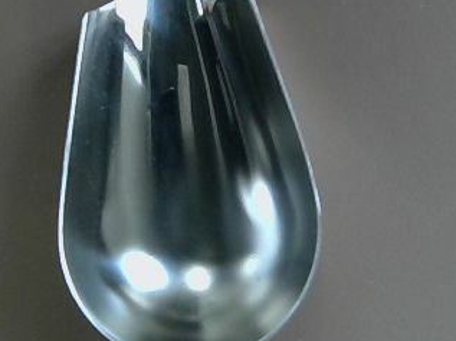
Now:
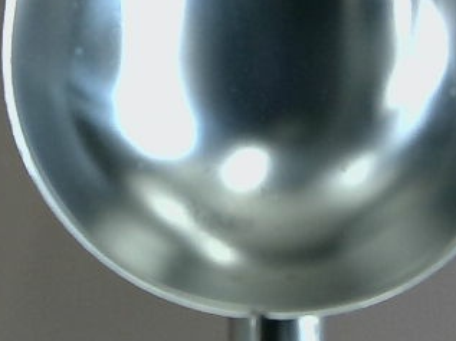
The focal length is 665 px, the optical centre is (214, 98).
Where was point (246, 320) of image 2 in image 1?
moved
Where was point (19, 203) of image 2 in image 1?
out of view
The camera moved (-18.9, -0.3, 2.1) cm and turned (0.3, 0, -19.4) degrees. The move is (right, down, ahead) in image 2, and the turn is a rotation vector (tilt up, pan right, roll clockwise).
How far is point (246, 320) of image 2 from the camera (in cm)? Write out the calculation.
Same point in image 1: it moved, so can't triangulate
Depth by eye ≈ 11.2 cm
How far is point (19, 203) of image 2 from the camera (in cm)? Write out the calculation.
Same point in image 1: out of view, so can't triangulate
Depth by eye ≈ 29.3 cm
